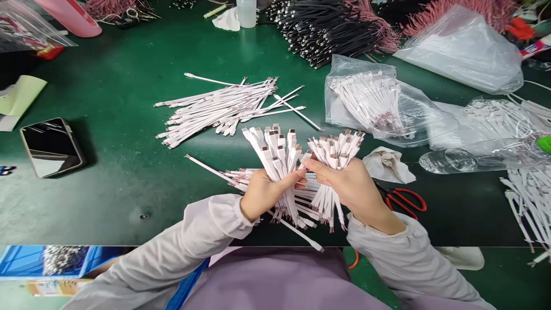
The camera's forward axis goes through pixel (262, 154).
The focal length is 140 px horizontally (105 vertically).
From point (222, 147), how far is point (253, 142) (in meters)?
0.142

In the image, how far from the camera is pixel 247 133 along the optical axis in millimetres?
202

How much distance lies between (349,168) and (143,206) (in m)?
0.371

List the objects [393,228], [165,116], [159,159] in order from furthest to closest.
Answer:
[165,116] > [159,159] > [393,228]

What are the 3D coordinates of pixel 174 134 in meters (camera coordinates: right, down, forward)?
(-0.203, -0.062, 0.314)

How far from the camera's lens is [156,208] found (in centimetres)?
26.1

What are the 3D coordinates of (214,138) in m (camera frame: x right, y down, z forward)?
(-0.114, -0.051, 0.323)

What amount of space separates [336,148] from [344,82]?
342 millimetres

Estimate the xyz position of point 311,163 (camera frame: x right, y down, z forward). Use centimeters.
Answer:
(7.1, 1.7, 19.6)

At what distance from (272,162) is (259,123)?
0.199 metres

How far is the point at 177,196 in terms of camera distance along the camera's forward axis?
0.271 metres

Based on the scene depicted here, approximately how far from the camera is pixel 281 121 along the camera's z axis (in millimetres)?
352

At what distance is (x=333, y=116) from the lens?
355 mm

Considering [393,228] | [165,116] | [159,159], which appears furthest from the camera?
[165,116]

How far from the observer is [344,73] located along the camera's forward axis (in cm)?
41.0

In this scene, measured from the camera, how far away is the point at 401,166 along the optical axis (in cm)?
31.9

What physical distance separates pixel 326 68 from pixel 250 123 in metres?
0.376

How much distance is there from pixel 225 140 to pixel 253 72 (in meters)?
0.304

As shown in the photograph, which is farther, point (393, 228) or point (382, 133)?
point (382, 133)

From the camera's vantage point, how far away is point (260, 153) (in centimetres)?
19.1

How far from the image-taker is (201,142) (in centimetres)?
31.6

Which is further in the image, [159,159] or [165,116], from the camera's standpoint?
[165,116]

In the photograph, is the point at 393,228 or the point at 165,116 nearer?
the point at 393,228
